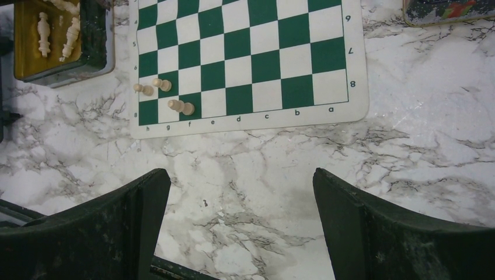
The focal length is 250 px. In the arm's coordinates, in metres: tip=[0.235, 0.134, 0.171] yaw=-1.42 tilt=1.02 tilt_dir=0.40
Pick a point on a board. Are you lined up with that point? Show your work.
Board: pixel (260, 59)
Spot straight below the gripper: (296, 170)
Gap right in the image ~ -0.039 m
Gap up in the image ~ 0.137 m
Image right, in the arm's axes = (cos(yaw), sin(yaw)) = (cos(-1.42), sin(-1.42)) = (0.150, -0.989)
Image up, in the arm's axes = (-sin(yaw), cos(yaw)) = (0.989, 0.150)
Move = gap right * image right + gap up * image up = -0.039 * (0.150, -0.989) + 0.137 * (0.989, 0.150) = (0.130, 0.059) m
New position = tip + move = (0.235, 0.134) + (0.130, 0.059) = (0.365, 0.193) m
Distance to move = sqrt(0.130**2 + 0.059**2) = 0.143 m
Lined up (within 0.02 m)? 0.143 >= 0.02, so no
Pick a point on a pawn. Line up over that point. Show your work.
Pawn: pixel (162, 84)
Spot straight below the gripper: (296, 170)
Gap right in the image ~ -0.183 m
Gap up in the image ~ 0.122 m
Image right, in the arm's axes = (cos(yaw), sin(yaw)) = (cos(-1.42), sin(-1.42)) = (0.150, -0.989)
Image up, in the arm's axes = (-sin(yaw), cos(yaw)) = (0.989, 0.150)
Move = gap right * image right + gap up * image up = -0.183 * (0.150, -0.989) + 0.122 * (0.989, 0.150) = (0.093, 0.199) m
New position = tip + move = (0.235, 0.134) + (0.093, 0.199) = (0.328, 0.333) m
Distance to move = sqrt(0.093**2 + 0.199**2) = 0.220 m
Lined up to begin with (within 0.02 m)? 0.220 >= 0.02, so no
